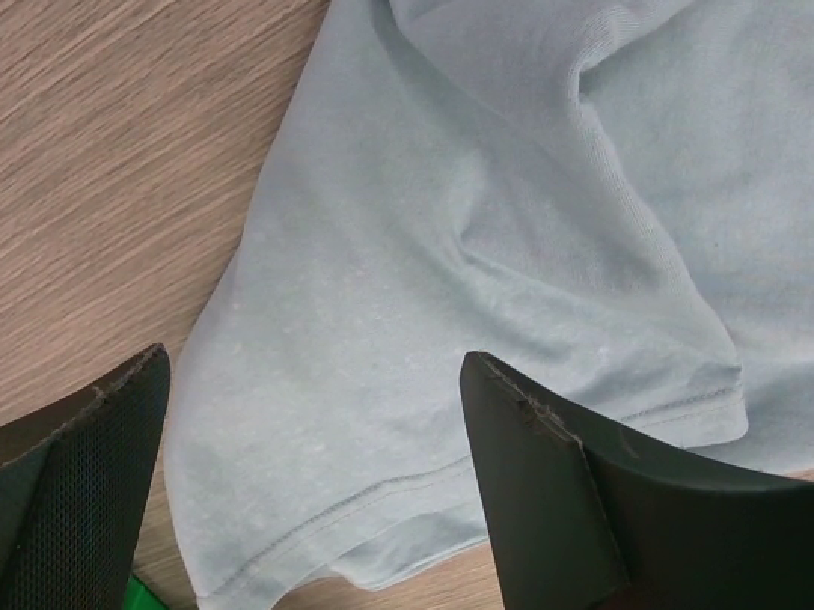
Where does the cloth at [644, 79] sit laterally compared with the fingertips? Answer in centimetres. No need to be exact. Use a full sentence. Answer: The sideways correction needed to align the end effector with the cloth is 11 centimetres to the right.
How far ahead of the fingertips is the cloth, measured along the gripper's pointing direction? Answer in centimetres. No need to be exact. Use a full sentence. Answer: Ignoring sideways offset, the cloth is ahead of the fingertips along the gripper's axis by 10 centimetres.
